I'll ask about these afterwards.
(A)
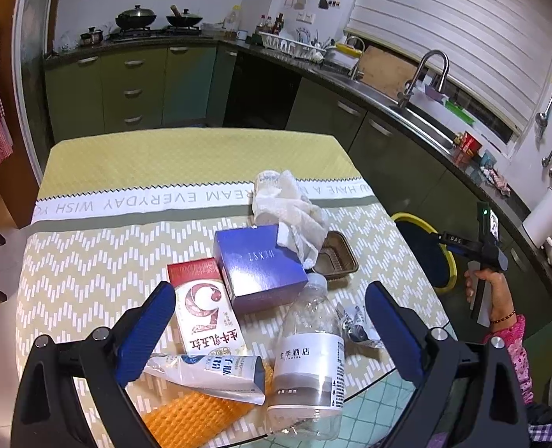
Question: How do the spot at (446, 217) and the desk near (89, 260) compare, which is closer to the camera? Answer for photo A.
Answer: desk near (89, 260)

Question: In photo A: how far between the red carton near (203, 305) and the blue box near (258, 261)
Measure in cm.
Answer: 6.8

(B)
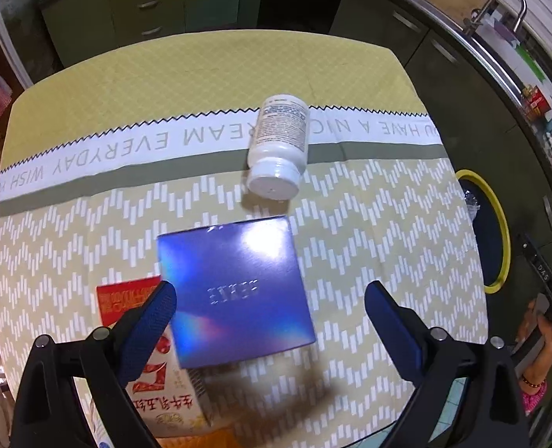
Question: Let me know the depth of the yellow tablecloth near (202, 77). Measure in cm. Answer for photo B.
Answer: 22.6

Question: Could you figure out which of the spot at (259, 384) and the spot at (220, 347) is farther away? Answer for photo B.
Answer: spot at (259, 384)

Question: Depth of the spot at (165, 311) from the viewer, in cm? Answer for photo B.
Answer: 10.0

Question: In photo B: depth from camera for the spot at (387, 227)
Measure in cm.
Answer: 21.5

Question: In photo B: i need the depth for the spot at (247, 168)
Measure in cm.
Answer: 20.8

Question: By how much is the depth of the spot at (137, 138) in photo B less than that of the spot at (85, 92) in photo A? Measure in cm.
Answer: 79.9

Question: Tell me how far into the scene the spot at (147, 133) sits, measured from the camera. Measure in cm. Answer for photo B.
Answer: 20.1

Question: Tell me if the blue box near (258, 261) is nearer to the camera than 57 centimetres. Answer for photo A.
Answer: yep

